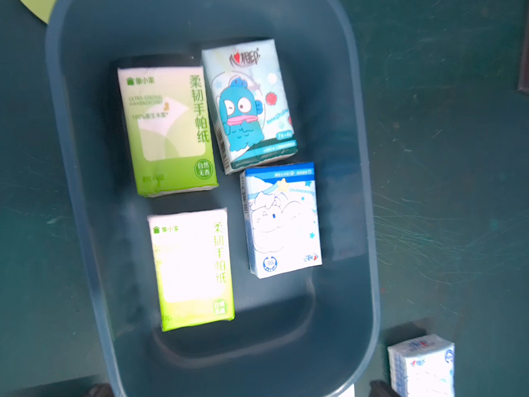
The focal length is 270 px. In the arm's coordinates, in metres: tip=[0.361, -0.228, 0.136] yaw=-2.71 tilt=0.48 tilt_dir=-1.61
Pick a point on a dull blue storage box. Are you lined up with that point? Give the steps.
Dull blue storage box: pixel (204, 382)
Where the gripper would land: (211, 301)
Error right in the picture ≈ -0.004 m
Error up in the picture ≈ -0.062 m
Picture right, in the arm's axes = (cos(yaw), sin(yaw)) = (cos(-2.71), sin(-2.71)) = (-0.908, -0.418)
Picture up, in the arm's axes = (-sin(yaw), cos(yaw)) = (0.418, -0.908)
Move = error right × picture right + error up × picture up = -0.004 × (-0.908, -0.418) + (-0.062) × (0.418, -0.908) = (-0.022, 0.058) m
Target = tip + move = (0.361, -0.228) + (-0.022, 0.058) = (0.339, -0.170) m
Length of the move = √((-0.022)² + 0.058²) = 0.062 m
Lined up (within 0.02 m)? 0.062 ≥ 0.02, so no
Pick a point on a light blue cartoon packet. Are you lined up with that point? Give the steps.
Light blue cartoon packet: pixel (241, 68)
Where the gripper would land: (211, 301)
Error right in the picture ≈ 0.021 m
Error up in the picture ≈ 0.143 m
Picture right, in the arm's axes = (cos(yaw), sin(yaw)) = (cos(-2.71), sin(-2.71)) = (-0.908, -0.418)
Picture up, in the arm's axes = (-sin(yaw), cos(yaw)) = (0.418, -0.908)
Move = error right × picture right + error up × picture up = 0.021 × (-0.908, -0.418) + 0.143 × (0.418, -0.908) = (0.041, -0.139) m
Target = tip + move = (0.361, -0.228) + (0.041, -0.139) = (0.402, -0.367) m
Length of the move = √(0.041² + (-0.139)²) = 0.145 m
Lined up (within 0.02 m)? 0.145 ≥ 0.02, so no
